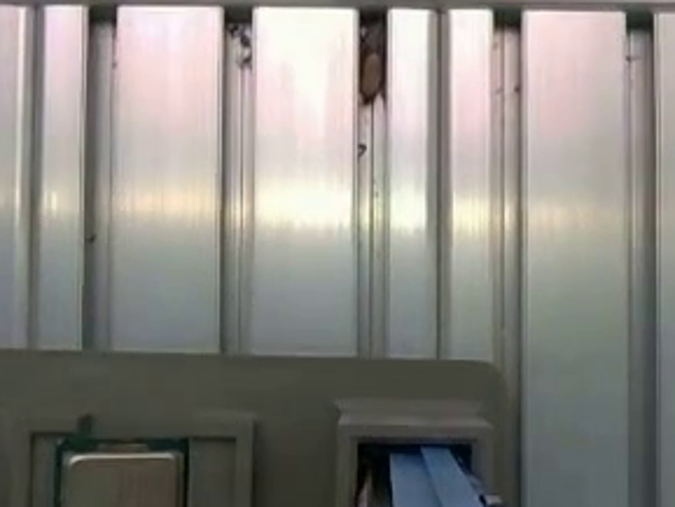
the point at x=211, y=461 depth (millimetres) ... 256
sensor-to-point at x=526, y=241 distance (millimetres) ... 272
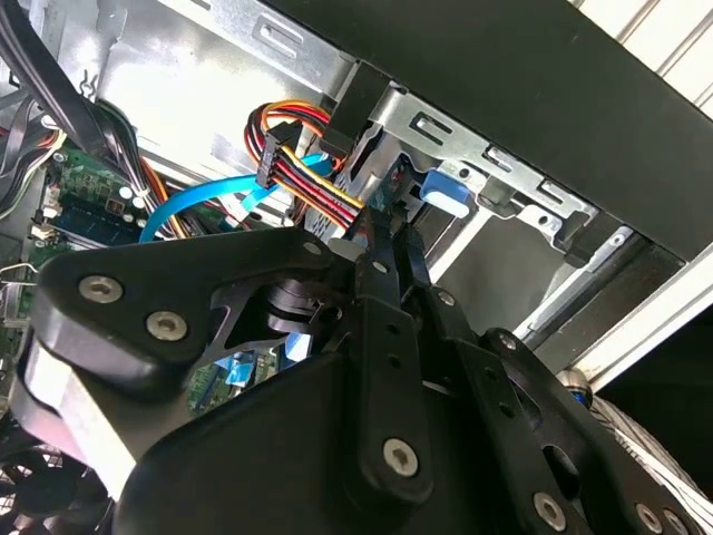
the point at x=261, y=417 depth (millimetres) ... 67
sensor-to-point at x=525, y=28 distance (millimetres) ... 106
